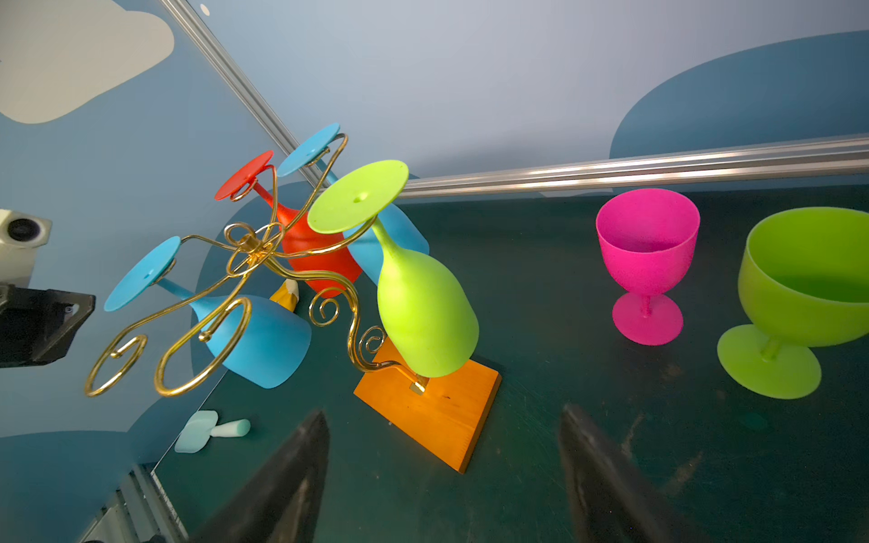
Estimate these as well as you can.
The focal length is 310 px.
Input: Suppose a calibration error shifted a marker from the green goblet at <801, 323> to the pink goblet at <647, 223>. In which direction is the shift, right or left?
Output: Left.
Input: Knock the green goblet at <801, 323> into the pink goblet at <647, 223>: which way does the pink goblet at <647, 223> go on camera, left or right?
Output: Left.
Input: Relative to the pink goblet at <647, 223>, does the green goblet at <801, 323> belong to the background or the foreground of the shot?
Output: The foreground.
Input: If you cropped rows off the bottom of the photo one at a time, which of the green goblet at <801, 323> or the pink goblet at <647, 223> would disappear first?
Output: The green goblet.
